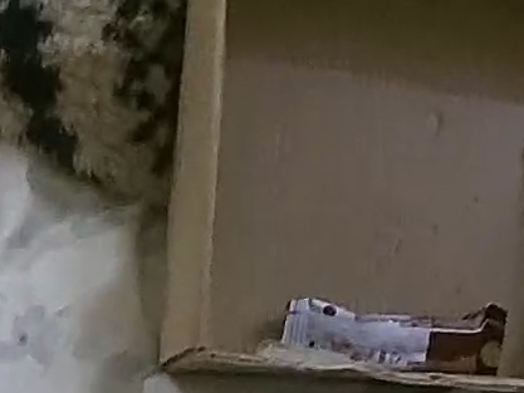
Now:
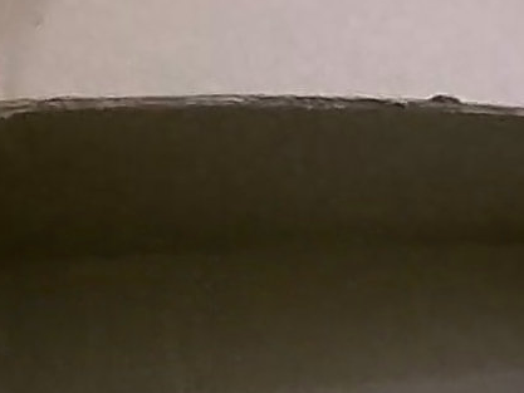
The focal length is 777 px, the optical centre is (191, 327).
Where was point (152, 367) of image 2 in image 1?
[325, 46]
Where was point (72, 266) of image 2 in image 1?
out of view
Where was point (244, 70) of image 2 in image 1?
out of view
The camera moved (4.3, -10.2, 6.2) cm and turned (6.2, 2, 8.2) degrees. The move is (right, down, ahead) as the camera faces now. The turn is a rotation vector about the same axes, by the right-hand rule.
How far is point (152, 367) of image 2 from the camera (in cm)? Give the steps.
Same point in image 1: (325, 46)
Lens distortion: too large to triangulate
Depth by eye ≈ 25.5 cm
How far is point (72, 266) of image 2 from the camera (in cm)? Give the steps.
Same point in image 1: out of view, so can't triangulate
Depth by eye ≈ 25.9 cm
